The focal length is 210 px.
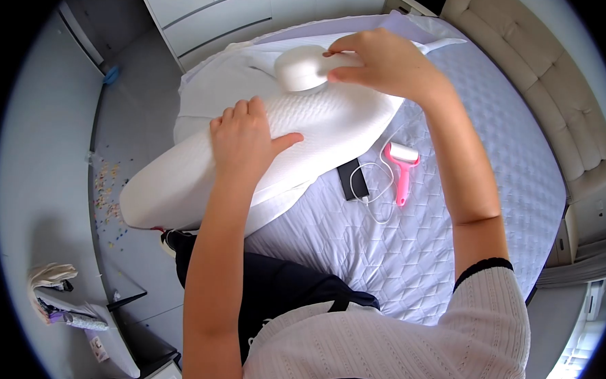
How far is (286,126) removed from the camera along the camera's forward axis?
28.6 cm

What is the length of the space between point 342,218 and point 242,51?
72.4 cm

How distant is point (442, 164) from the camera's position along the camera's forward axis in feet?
0.704

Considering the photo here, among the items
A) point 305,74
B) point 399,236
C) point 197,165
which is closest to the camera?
point 305,74

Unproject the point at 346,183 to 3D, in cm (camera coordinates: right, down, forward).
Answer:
(12.1, -1.6, 58.4)

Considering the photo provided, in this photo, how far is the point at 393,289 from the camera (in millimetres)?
504

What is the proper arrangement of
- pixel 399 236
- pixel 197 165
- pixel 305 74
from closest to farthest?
pixel 305 74, pixel 197 165, pixel 399 236

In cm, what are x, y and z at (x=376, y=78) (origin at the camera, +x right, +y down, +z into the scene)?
(7.0, -11.1, 17.7)

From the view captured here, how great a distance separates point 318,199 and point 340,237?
120 mm

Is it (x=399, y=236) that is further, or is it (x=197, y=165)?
(x=399, y=236)

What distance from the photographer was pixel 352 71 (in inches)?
7.82

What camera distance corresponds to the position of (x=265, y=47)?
682 millimetres

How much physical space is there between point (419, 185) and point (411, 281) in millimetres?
300

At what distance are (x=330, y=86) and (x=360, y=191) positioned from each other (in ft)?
1.158

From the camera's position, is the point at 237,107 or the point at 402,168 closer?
the point at 237,107

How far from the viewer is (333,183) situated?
59.4 cm

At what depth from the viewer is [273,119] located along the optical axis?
0.926 ft

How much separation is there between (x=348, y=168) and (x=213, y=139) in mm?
420

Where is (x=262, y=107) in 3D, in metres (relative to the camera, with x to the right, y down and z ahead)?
(-0.057, -0.114, 0.273)

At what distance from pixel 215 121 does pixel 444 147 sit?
0.300 metres

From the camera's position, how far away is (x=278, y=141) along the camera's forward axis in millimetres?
297

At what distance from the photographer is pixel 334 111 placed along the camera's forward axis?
0.948 ft

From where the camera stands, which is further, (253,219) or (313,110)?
(253,219)
